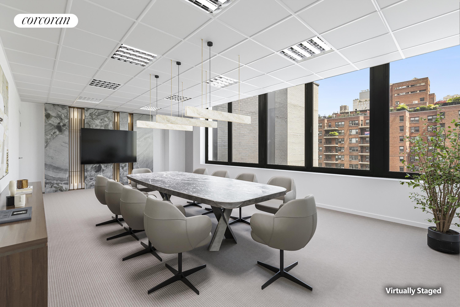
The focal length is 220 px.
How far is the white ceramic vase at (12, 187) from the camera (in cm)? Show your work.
Opposite edges: (12, 180), (12, 196)
True size ~ 18.0 cm
Apparent size = 196 - 180 = 16 px
Distance from the camera = focal length * true size / apparent size = 220 * 18.0 / 16 = 247.5 cm
